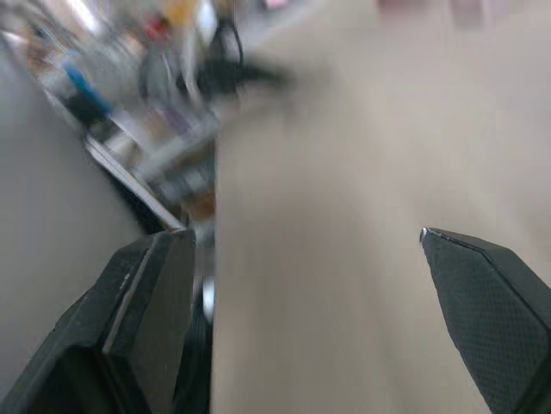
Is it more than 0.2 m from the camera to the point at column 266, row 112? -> yes
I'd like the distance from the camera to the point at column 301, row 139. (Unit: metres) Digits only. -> 0.307
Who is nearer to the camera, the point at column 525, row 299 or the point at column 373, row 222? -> point at column 525, row 299
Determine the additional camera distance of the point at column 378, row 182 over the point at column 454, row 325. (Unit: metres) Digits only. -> 0.133
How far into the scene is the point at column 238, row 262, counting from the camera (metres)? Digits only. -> 0.233
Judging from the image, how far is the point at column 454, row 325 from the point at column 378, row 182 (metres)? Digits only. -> 0.143
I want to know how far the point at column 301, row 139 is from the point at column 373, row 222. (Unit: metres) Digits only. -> 0.135
